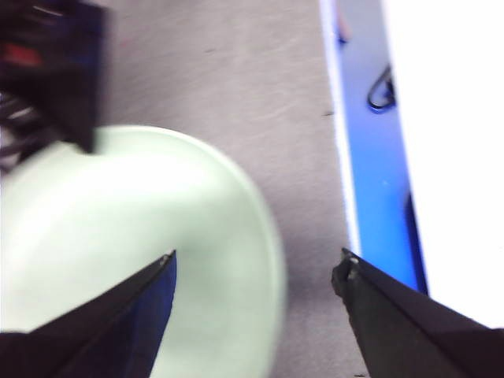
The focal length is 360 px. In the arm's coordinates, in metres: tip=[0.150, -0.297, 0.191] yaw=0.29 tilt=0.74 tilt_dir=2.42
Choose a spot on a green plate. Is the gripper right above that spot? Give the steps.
Green plate: pixel (88, 218)
Going straight down, the gripper lands at: (357, 270)
Offset right in the image: about -0.146 m
Offset up in the image: about 0.034 m
Image right, in the arm's axes = (cos(yaw), sin(yaw)) = (cos(0.29), sin(0.29)) = (0.958, 0.286)
Image up, in the arm's axes = (-sin(yaw), cos(yaw)) = (-0.286, 0.958)
Move = offset right * image right + offset up * image up = -0.146 * (0.958, 0.286) + 0.034 * (-0.286, 0.958) = (-0.150, -0.009) m
Goal = tip + move = (0.150, -0.297) + (-0.150, -0.009) = (0.000, -0.306) m
Distance to move = sqrt((-0.150)^2 + (-0.009)^2) = 0.150 m
Lined up (within 0.02 m)? 0.150 >= 0.02, so no
